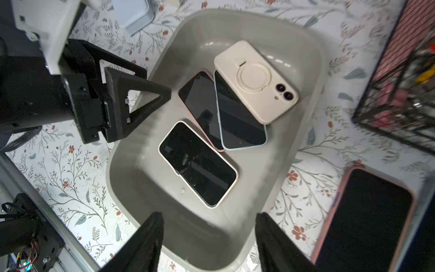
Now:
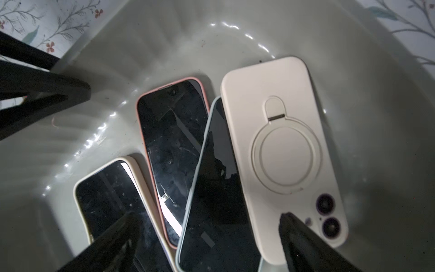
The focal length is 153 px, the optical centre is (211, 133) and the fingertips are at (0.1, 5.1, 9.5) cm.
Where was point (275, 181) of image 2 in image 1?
[253, 87]
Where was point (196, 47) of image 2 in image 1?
[197, 59]
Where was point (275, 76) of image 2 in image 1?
[235, 50]
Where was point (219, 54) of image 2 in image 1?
[209, 57]
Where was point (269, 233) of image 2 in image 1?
[260, 109]
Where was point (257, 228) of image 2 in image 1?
[254, 109]
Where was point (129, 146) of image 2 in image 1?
[180, 116]
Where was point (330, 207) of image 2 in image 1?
[284, 88]
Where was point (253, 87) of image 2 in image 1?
[227, 57]
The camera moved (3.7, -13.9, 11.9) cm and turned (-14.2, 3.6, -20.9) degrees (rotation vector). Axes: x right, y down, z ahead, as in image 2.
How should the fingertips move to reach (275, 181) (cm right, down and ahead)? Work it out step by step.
Same point in image 1: (253, 87)
Lens distortion: small, but non-square pixels can throw off triangulation
Estimated depth ≈ 12.0 cm
Right of the camera ≈ 5.1 cm
Down from the camera ≈ 3.6 cm
From the fingertips = (right, down, depth) - fingertips = (5.1, 3.6, 12.0) - (0.1, 5.1, 9.5) = (5.0, -1.5, 2.5) cm
Would the fingertips close on that exact spot? no
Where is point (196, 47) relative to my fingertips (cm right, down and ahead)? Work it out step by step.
Same point in image 1: (197, 59)
Lens distortion: small, but non-square pixels can throw off triangulation
Estimated depth ≈ 16.2 cm
Right of the camera ≈ -1.6 cm
Down from the camera ≈ -8.5 cm
From the fingertips = (right, down, depth) - fingertips = (-1.6, -8.5, 16.2) - (0.1, 5.1, 9.5) = (-1.7, -13.6, 6.7) cm
Would the fingertips close on that exact spot? no
